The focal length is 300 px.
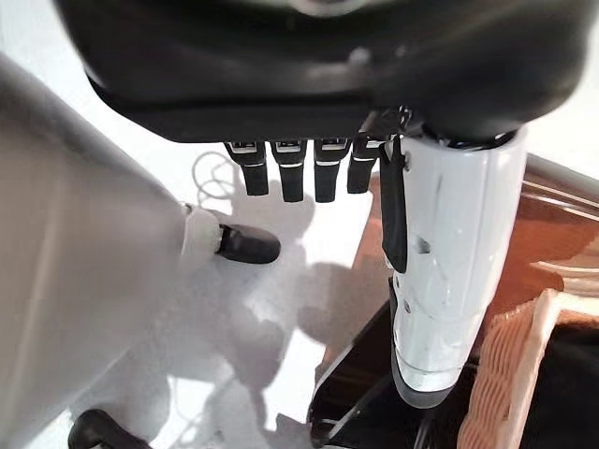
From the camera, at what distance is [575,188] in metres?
0.238

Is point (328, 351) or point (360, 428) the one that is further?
point (328, 351)

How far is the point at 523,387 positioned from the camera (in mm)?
160

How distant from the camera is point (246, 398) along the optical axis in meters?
0.535

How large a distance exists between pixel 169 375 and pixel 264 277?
225mm

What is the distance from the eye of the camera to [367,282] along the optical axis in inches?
23.04

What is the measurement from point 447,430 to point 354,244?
369 millimetres

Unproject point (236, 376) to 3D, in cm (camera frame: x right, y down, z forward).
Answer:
(-12.5, 27.4, 53.2)

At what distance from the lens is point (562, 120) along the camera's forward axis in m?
0.691

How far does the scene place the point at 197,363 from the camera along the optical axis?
0.520 metres

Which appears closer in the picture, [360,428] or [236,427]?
[360,428]

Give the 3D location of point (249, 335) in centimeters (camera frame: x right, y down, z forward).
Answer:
(-10.3, 20.4, 53.7)

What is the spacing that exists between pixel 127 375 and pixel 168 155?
37.6 centimetres

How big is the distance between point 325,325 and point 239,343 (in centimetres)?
15.8

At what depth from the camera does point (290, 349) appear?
1.804 feet

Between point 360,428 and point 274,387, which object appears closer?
point 360,428

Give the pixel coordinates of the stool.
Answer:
[562, 234]

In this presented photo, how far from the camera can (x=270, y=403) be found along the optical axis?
1.782ft
